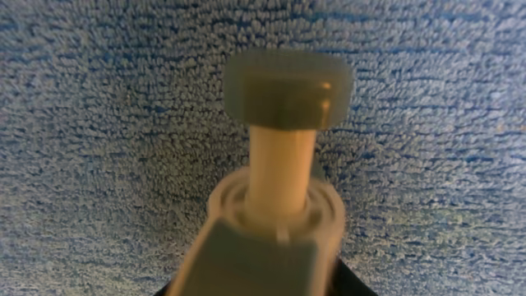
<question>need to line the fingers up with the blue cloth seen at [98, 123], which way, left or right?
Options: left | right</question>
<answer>left</answer>
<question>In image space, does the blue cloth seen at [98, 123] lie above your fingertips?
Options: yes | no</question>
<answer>yes</answer>
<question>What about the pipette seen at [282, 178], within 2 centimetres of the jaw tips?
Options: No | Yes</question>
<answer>No</answer>
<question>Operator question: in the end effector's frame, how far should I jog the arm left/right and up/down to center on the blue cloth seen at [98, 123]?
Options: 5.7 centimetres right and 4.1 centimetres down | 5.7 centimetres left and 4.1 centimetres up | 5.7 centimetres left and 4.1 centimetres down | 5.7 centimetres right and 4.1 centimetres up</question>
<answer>5.7 centimetres left and 4.1 centimetres up</answer>
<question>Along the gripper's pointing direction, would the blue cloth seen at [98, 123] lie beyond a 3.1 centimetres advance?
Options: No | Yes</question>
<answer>No</answer>
